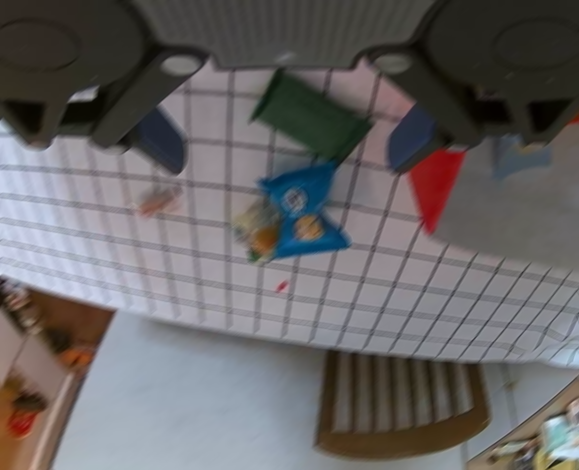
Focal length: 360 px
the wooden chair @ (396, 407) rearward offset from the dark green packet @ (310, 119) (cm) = 57.1
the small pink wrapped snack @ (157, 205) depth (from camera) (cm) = 35.1
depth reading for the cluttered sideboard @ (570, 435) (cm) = 50.8
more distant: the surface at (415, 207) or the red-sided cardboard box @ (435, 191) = surface at (415, 207)
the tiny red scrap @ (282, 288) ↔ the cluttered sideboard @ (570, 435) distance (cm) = 72.5
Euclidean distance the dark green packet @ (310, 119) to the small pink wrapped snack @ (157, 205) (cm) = 18.0
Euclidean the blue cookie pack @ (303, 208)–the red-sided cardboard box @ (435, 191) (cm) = 12.2
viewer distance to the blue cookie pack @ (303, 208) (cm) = 30.2
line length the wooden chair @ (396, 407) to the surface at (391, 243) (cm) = 68.3
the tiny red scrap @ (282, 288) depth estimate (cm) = 42.2
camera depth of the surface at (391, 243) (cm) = 36.1
